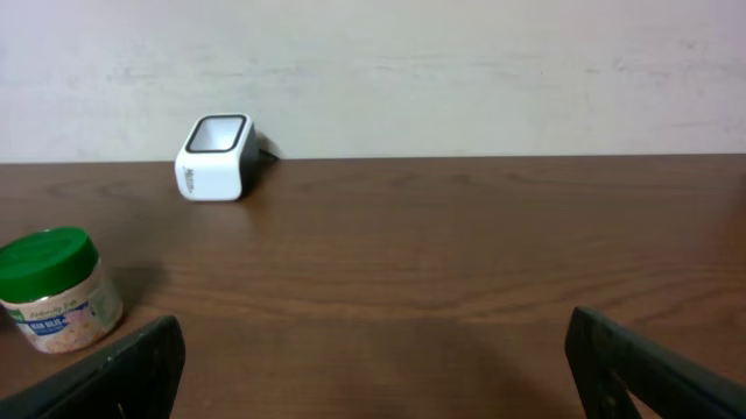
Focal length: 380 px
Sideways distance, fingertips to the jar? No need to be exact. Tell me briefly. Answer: The left/right displacement of the jar relative to the tool tip is 230 millimetres left.
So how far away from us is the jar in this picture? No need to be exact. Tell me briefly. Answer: The jar sits 278 millimetres from the camera.
